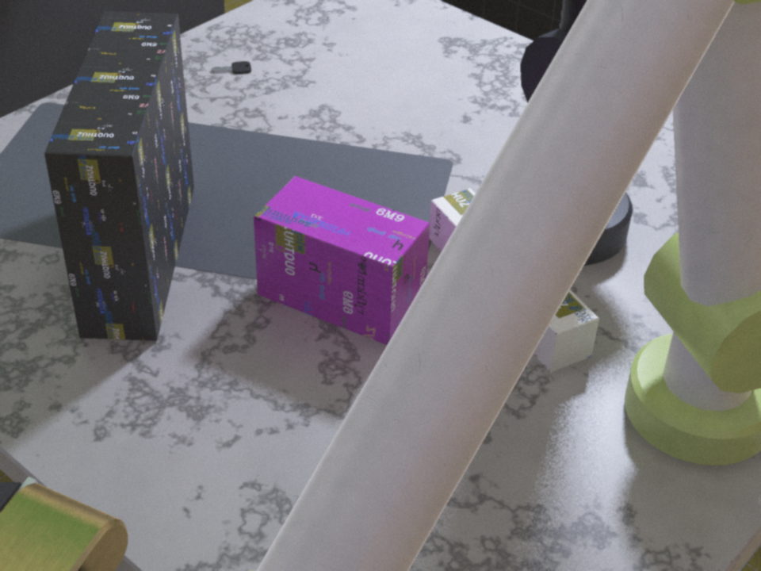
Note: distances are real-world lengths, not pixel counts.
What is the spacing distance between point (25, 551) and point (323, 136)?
59.2cm

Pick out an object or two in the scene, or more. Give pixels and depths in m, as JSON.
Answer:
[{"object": "box", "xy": [123, 175], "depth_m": 0.793}]

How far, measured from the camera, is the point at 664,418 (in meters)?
0.81

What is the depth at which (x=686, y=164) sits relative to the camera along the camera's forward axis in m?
0.68

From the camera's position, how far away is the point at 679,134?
67.0 cm

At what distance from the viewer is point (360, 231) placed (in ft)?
2.87

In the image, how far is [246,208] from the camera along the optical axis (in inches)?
40.22

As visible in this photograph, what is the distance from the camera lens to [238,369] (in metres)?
0.88

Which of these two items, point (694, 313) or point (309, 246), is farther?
point (309, 246)

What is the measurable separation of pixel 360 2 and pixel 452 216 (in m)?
0.45

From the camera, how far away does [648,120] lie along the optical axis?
54.5 cm

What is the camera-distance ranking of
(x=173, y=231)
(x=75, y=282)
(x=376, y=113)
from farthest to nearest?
(x=376, y=113)
(x=173, y=231)
(x=75, y=282)

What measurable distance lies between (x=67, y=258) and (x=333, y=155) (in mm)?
320

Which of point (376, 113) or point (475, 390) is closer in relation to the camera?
point (475, 390)

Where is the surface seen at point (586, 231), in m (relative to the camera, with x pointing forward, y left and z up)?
(0.542, -0.094, 0.025)

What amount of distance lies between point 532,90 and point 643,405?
25.9 centimetres

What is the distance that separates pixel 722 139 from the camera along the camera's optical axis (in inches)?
25.50

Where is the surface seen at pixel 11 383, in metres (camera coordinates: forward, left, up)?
(0.858, 0.268, -0.071)
